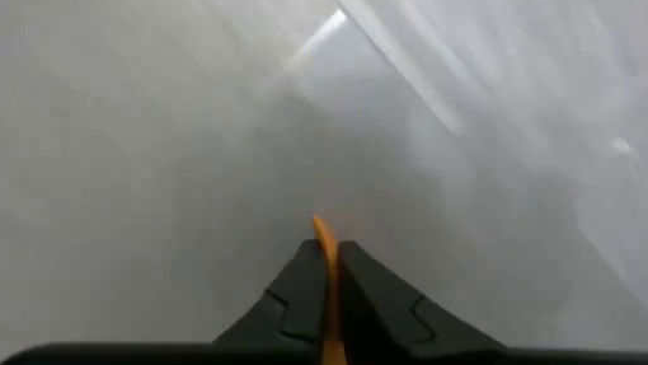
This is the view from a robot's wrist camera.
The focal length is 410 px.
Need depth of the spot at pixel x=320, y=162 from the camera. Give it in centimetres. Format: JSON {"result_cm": 11.1}
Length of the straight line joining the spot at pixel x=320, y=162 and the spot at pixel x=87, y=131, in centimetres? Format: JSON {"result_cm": 6.8}
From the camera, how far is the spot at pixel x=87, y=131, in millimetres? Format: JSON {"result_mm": 113}
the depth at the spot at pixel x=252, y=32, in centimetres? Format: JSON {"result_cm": 10.7}
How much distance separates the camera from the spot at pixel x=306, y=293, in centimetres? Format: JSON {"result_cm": 7.4}
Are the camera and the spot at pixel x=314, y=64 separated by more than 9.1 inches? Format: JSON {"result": false}
